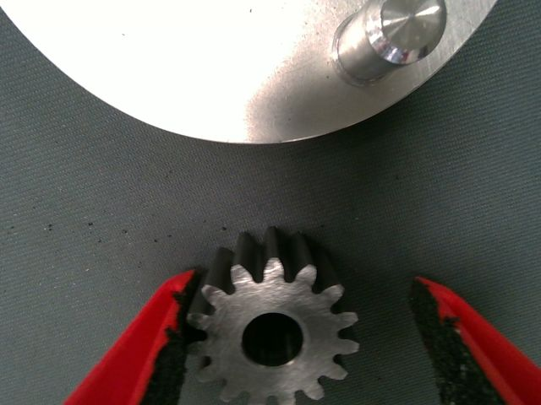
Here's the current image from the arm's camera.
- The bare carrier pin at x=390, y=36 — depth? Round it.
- 0.06 meters
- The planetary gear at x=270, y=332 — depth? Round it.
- 0.09 meters
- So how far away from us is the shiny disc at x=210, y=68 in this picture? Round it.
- 0.08 meters
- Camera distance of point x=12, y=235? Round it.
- 0.09 meters
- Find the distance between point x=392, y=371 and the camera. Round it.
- 0.11 meters
